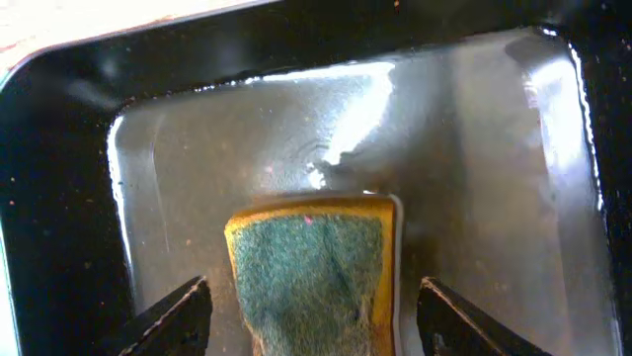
### gripper has to go right for the black tray at column 59, row 148? Return a boolean.
false

### The black tray at column 59, row 148 — how far ahead of the fingertips along the approach axis (cm)?
about 2.9 cm

### Before approaching the sponge at column 311, row 261, how far must I move horizontally and vertically to be lined up (cm)?
0.0 cm to the left; 1.4 cm up

### From the gripper's perspective, how far above or below its aim is the black tray at column 59, row 148 (cm)?
3.5 cm up

